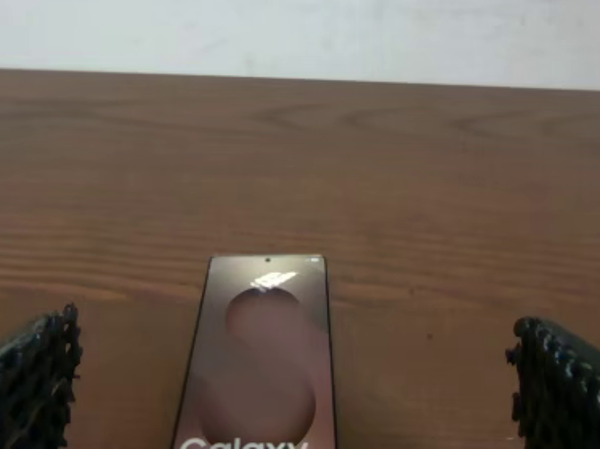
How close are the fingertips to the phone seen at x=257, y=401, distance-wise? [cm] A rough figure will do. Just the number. 19
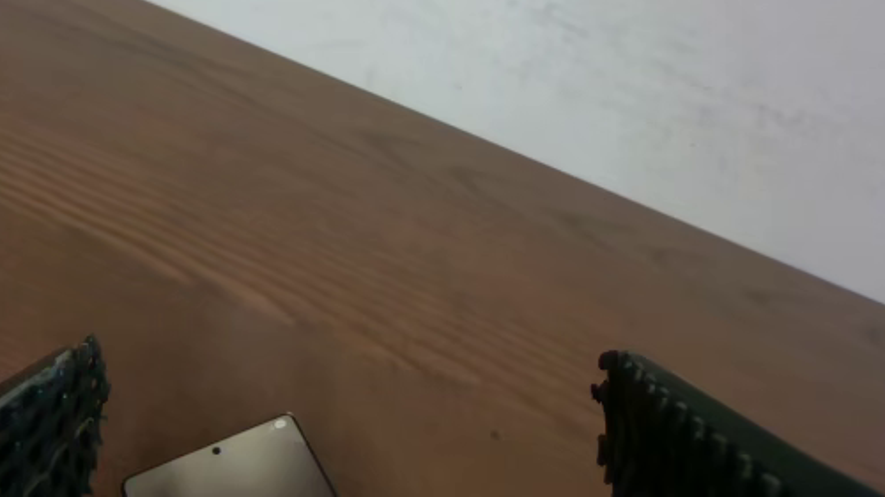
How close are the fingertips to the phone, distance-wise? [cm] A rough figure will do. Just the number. 17
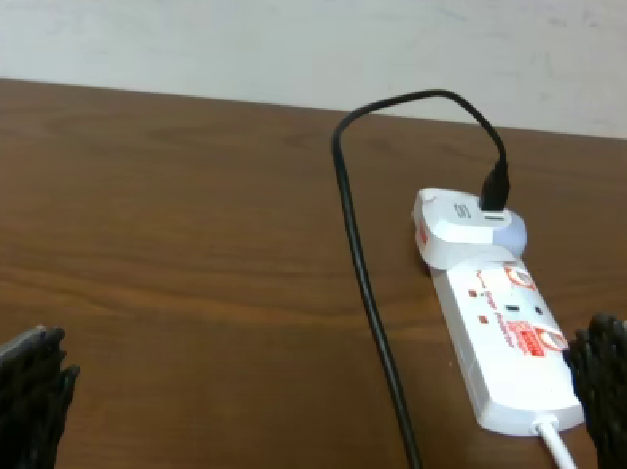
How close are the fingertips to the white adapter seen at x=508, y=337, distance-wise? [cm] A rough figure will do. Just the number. 24
